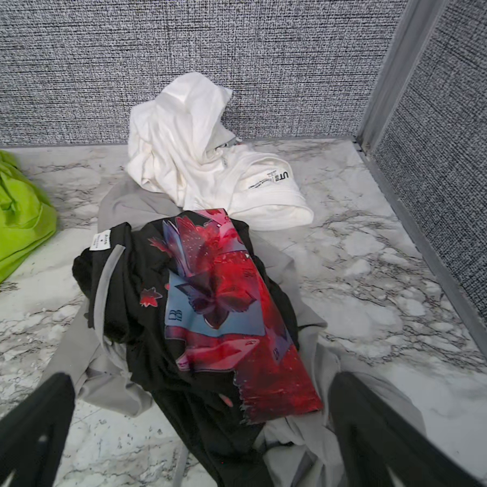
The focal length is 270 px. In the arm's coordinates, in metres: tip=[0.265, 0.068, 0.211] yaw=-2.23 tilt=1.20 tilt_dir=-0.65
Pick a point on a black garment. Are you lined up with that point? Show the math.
Black garment: pixel (210, 427)
Where the gripper would land, going straight down: (205, 451)
Offset right in the image ≈ 0.005 m
Offset up in the image ≈ 0.015 m
Image right, in the arm's axes = (cos(yaw), sin(yaw)) = (cos(-2.23), sin(-2.23)) = (-0.612, -0.790)
Image up, in the arm's axes = (-sin(yaw), cos(yaw)) = (0.790, -0.612)
Move = offset right × image right + offset up × image up = 0.005 × (-0.612, -0.790) + 0.015 × (0.790, -0.612) = (0.009, -0.013) m
Target = tip + move = (0.265, 0.068) + (0.009, -0.013) = (0.274, 0.055) m
Distance to move = √(0.009² + (-0.013)²) = 0.016 m
Lined up (within 0.02 m)? 0.016 < 0.02, so yes
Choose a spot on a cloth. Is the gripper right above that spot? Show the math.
Cloth: pixel (183, 164)
Where the gripper would land, going straight down: (205, 451)
Offset right in the image ≈ -0.025 m
Offset up in the image ≈ 0.305 m
Image right, in the arm's axes = (cos(yaw), sin(yaw)) = (cos(-2.23), sin(-2.23)) = (-0.612, -0.790)
Image up, in the arm's axes = (-sin(yaw), cos(yaw)) = (0.790, -0.612)
Move = offset right × image right + offset up × image up = -0.025 × (-0.612, -0.790) + 0.305 × (0.790, -0.612) = (0.256, -0.167) m
Target = tip + move = (0.265, 0.068) + (0.256, -0.167) = (0.521, -0.099) m
Distance to move = √(0.256² + (-0.167)²) = 0.306 m
Lined up (within 0.02 m)? 0.306 ≥ 0.02, so no
